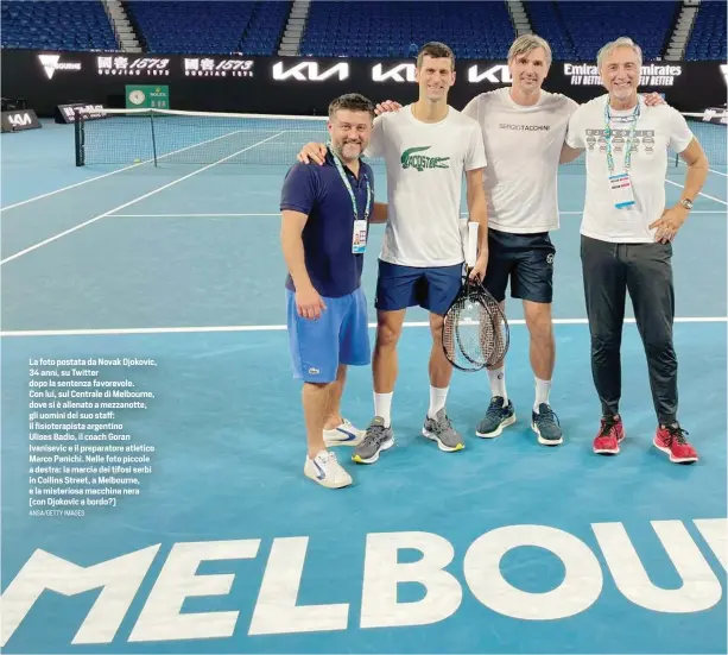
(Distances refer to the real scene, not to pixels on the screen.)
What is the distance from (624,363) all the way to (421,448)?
1951 mm

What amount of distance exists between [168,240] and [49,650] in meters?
7.03

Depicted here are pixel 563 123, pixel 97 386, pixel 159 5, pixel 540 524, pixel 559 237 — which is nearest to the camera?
pixel 540 524

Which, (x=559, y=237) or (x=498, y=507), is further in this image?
(x=559, y=237)

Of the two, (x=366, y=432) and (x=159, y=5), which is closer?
(x=366, y=432)

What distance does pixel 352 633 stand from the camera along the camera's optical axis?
3.06 metres

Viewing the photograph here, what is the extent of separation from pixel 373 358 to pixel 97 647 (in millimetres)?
2182

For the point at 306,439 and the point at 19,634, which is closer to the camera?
the point at 19,634

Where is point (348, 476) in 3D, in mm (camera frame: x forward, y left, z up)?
(4227, 78, -749)

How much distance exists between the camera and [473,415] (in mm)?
5102

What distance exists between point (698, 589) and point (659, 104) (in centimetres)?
239

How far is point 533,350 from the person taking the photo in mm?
4824

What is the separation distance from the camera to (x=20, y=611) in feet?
10.5

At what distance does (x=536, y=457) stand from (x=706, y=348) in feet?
7.32

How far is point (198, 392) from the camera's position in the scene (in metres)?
5.30

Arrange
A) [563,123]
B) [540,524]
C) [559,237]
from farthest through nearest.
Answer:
[559,237] > [563,123] > [540,524]

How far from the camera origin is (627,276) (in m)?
4.39

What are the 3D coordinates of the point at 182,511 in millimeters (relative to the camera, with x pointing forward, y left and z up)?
(3934, 853, -864)

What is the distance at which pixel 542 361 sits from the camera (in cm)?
482

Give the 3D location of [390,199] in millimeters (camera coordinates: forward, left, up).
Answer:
(4520, -141, 692)

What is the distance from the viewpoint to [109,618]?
10.4 feet

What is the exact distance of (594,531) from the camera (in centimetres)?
371

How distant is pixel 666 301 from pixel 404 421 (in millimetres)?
1637
